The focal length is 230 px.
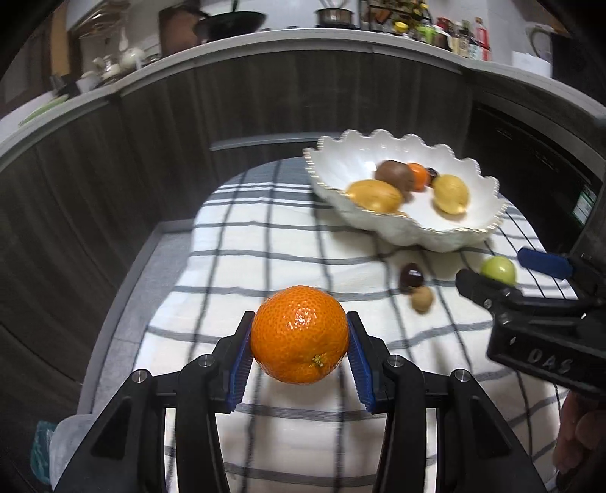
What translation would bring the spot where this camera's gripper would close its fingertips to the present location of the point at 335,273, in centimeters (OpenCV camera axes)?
(3.5, -2.0, 9.9)

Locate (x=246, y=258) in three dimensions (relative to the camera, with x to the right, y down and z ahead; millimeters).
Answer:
(-59, 0, 250)

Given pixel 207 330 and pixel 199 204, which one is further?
pixel 199 204

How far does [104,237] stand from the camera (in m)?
0.631

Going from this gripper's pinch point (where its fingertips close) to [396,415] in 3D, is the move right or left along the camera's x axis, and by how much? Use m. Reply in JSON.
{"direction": "right", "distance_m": 0.026}

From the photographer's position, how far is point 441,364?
153 millimetres

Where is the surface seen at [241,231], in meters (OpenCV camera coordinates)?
(-0.073, -0.033, 0.283)

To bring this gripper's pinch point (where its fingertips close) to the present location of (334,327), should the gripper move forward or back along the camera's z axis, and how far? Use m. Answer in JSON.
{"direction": "back", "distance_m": 0.040}

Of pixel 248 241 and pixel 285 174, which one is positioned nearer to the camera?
pixel 248 241

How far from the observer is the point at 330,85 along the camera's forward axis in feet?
1.979

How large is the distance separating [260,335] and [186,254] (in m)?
1.011

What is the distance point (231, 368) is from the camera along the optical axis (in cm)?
7.0

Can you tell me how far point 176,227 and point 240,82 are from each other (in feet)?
2.452

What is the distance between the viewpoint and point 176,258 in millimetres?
953

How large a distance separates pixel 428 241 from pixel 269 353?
18.6 centimetres

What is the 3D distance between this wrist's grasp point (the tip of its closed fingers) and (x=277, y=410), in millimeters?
75

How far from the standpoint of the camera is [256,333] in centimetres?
9.1

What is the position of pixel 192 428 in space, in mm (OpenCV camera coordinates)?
(-28, 43, 43)

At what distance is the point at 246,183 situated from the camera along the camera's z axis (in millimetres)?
376

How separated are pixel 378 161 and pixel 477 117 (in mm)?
620

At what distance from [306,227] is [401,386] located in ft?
0.779

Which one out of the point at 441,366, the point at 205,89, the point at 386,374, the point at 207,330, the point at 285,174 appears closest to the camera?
the point at 386,374

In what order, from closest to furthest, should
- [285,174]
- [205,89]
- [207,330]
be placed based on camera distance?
[207,330] < [285,174] < [205,89]

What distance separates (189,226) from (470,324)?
3.724ft

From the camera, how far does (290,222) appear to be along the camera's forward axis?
0.955 feet

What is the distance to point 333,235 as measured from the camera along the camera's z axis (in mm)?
270

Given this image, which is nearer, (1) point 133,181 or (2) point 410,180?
(2) point 410,180
